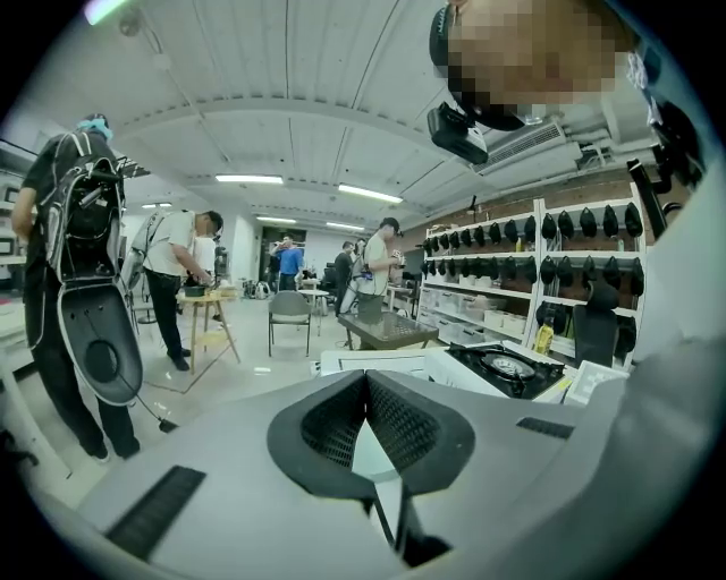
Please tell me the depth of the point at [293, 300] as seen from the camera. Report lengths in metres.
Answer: about 1.766 metres
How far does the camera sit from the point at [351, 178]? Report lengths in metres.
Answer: about 3.153 metres
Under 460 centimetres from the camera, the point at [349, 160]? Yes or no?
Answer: yes
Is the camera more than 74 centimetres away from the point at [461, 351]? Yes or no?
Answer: no
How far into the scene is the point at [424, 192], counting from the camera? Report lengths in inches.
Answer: about 133.0 inches
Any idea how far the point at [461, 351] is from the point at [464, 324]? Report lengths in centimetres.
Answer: about 231.1 centimetres
